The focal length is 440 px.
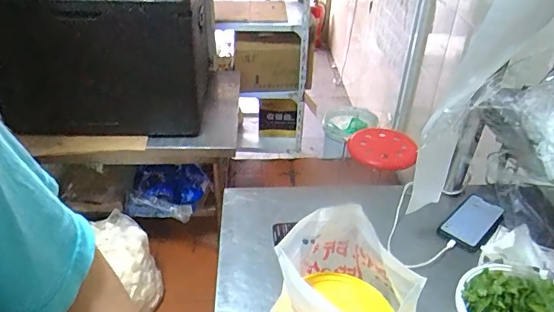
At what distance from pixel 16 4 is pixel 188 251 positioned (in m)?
1.139

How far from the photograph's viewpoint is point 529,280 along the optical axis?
68.3 centimetres

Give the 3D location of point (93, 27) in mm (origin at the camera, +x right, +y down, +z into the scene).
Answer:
(-615, -430, 1483)

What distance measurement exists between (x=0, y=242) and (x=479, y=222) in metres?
0.838

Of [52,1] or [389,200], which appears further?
[52,1]

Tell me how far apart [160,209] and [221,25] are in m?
1.109

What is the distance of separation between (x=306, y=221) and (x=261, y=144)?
6.830 feet

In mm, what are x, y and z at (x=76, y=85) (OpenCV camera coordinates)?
(-720, -253, 1587)

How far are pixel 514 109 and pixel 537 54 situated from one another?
0.091 metres

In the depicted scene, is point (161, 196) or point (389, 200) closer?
point (389, 200)

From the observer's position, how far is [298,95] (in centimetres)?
242.7

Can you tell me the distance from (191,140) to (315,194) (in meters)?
0.815

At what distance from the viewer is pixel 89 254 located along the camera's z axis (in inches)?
13.26

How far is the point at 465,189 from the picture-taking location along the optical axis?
94.5 cm

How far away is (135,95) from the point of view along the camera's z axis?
1.587 meters

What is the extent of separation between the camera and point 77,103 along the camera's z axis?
5.290 feet

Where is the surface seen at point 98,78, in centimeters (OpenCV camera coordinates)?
(-63.0, -27.5, 156.3)

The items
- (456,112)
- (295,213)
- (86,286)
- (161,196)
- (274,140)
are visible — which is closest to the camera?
(86,286)

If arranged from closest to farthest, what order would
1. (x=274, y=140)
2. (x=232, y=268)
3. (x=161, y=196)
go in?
(x=232, y=268) < (x=161, y=196) < (x=274, y=140)

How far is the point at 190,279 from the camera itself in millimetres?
1927

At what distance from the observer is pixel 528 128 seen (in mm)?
669

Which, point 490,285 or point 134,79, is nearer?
point 490,285

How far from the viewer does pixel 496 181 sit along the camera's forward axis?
3.196 ft
